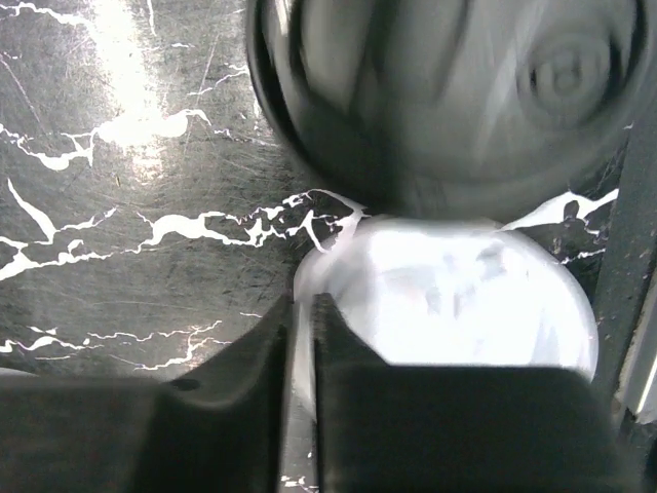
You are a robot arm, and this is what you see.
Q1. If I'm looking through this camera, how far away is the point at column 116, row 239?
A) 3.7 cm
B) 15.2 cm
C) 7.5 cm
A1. B

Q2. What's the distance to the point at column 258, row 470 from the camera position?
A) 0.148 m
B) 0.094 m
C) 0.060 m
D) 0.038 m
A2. C

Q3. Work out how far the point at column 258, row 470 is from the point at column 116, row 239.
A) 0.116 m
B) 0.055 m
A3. A

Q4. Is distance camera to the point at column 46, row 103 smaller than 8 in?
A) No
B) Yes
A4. B

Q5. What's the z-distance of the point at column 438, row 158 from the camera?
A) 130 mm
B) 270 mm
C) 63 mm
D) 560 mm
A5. A

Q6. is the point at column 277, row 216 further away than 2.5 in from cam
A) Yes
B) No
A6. A

